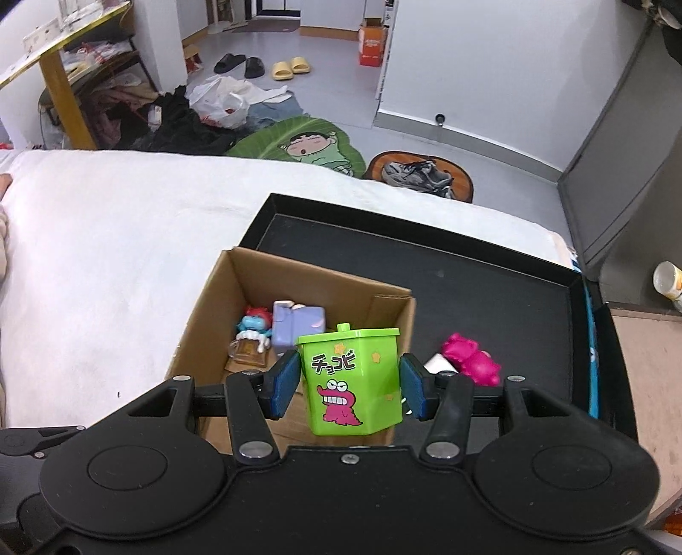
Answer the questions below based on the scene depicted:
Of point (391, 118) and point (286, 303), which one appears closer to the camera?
point (286, 303)

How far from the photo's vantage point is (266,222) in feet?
1.250

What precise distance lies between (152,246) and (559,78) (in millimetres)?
1394

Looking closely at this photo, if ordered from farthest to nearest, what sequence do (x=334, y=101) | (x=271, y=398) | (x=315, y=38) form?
(x=315, y=38), (x=334, y=101), (x=271, y=398)

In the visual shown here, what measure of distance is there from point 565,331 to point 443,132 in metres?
1.145

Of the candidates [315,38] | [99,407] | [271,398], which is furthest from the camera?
[315,38]

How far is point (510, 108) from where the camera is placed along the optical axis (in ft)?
3.452

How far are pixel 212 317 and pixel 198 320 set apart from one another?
0.82 inches

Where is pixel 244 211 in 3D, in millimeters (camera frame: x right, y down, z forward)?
(-137, -90, 389)

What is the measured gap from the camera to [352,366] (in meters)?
0.126

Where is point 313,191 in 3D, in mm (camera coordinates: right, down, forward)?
(-51, -120, 412)

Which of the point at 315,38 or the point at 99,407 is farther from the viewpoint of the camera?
the point at 315,38

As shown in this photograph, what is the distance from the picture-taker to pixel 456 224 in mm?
406

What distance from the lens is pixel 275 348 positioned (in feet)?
0.855

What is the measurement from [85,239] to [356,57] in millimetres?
1938

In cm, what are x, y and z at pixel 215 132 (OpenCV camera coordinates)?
(-52.8, -58.4, 106.4)

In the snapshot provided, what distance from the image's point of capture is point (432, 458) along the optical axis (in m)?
0.054

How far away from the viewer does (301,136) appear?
46.85 inches

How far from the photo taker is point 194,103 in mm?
989

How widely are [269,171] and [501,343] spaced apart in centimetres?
37.8

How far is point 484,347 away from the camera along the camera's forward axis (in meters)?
0.321

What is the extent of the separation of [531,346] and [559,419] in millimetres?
312

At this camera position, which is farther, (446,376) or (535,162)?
(535,162)
